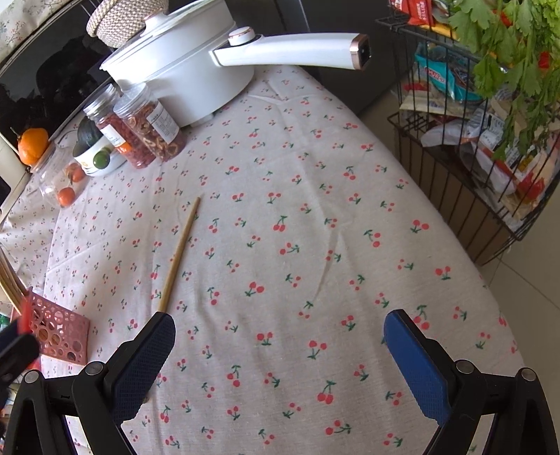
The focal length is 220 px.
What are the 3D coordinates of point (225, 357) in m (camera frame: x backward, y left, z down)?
(-0.196, 0.047, 0.102)

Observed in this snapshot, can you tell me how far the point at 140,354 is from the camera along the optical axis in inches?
3.12

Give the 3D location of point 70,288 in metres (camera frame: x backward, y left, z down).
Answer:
(-0.302, 0.332, 0.083)

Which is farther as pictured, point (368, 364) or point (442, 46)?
point (442, 46)

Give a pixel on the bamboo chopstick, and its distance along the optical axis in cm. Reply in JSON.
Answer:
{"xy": [179, 255], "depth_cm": 26.1}

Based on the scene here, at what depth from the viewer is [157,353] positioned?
93 millimetres

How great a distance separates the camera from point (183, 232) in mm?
273

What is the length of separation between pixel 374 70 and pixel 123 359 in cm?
85.6

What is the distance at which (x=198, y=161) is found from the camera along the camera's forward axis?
0.34 m

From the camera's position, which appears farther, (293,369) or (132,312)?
(132,312)

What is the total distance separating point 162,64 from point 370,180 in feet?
1.01

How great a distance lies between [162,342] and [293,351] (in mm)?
113

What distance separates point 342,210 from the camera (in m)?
0.23

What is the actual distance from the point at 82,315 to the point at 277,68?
517 mm

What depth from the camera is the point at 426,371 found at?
70mm

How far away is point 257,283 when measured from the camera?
0.732 feet

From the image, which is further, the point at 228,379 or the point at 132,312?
the point at 132,312

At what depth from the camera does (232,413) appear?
169mm
